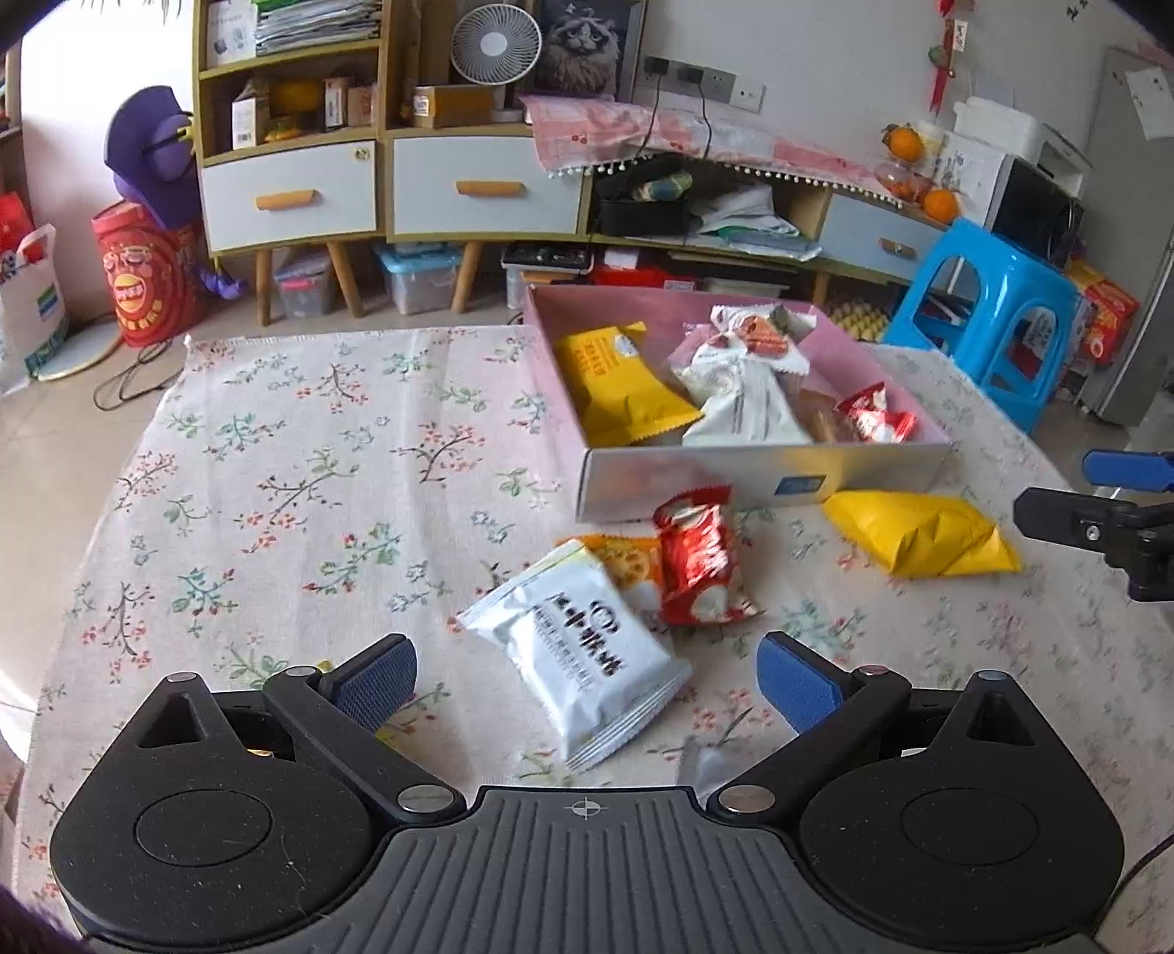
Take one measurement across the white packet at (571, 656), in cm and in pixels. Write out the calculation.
Real span ≈ 5.1 cm
Endpoints: (529, 690), (632, 609)
Span in pixels = sqrt((632 - 529)^2 + (690 - 609)^2) = 131 px
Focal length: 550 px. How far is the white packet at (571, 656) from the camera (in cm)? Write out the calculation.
Depth = focal length * real span / span in pixels = 550 * 5.1 / 131 = 21.4 cm
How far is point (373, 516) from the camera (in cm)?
26.8
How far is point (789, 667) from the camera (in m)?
0.114
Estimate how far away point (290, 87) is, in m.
0.745
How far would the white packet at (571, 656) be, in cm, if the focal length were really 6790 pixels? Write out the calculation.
Depth = focal length * real span / span in pixels = 6790 * 5.1 / 131 = 264.3 cm
